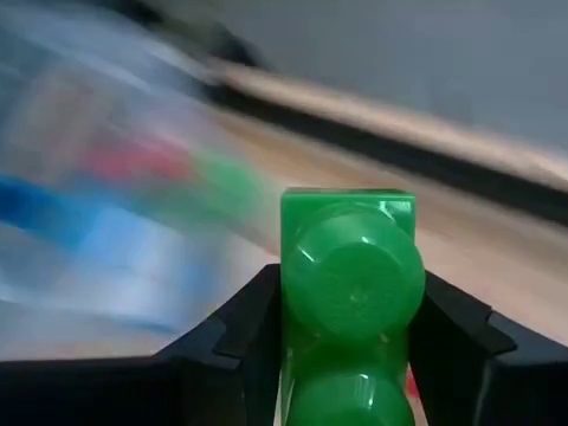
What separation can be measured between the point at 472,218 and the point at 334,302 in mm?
204

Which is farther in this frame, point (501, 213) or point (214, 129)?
point (214, 129)

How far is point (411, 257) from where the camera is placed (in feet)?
0.244

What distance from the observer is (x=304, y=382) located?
0.259 feet

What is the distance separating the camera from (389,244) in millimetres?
74

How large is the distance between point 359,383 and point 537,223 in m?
0.204

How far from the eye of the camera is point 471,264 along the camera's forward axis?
23.2 centimetres

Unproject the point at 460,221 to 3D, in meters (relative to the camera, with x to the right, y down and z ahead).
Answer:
(0.116, 0.006, 0.245)

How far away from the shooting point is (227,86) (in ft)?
1.428

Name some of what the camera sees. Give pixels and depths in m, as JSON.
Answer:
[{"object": "oblong green plastic brick", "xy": [350, 295], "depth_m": 0.073}]

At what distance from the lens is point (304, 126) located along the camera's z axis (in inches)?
13.76

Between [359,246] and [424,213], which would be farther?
[424,213]

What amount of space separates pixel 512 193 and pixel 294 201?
201mm

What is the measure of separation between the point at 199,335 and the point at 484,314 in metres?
0.054

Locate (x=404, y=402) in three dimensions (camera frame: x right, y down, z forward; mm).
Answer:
(24, 37, 74)

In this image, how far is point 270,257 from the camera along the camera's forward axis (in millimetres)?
310

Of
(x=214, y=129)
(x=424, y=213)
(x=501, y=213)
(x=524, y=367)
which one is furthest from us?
(x=214, y=129)

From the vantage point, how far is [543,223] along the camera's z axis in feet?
0.721
